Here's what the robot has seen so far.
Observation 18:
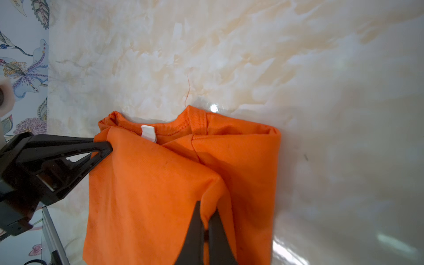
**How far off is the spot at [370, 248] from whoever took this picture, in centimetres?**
~7.6 centimetres

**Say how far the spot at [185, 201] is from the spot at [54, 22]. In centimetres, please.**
~65.1 centimetres

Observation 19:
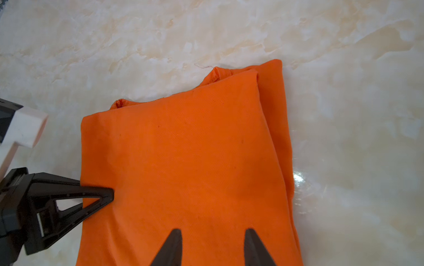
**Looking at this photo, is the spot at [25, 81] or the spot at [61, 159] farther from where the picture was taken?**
The spot at [25, 81]

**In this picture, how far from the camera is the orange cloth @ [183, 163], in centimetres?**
~20.4 centimetres

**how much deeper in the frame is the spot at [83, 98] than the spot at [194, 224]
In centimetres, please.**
~13.5 centimetres

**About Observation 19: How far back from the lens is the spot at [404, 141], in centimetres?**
~15.9 centimetres

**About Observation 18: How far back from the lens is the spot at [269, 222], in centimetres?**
~9.6 centimetres

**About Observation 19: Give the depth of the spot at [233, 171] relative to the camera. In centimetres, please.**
~18.2 centimetres

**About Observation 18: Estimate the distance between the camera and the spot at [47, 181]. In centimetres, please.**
~15.6 centimetres

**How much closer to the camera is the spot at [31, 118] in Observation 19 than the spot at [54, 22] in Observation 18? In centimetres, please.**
27.3 centimetres

